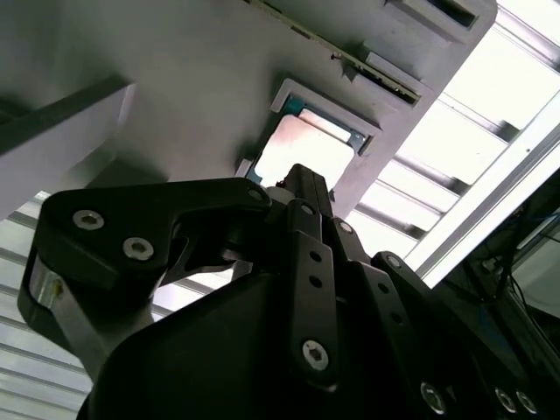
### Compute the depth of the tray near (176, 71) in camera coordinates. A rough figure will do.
18 cm

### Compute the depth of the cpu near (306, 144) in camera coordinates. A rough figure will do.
18 cm

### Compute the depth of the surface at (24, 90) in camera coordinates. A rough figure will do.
18 cm

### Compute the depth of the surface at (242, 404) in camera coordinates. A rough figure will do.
6 cm

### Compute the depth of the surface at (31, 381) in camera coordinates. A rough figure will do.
34 cm

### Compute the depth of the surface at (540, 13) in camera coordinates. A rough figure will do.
16 cm

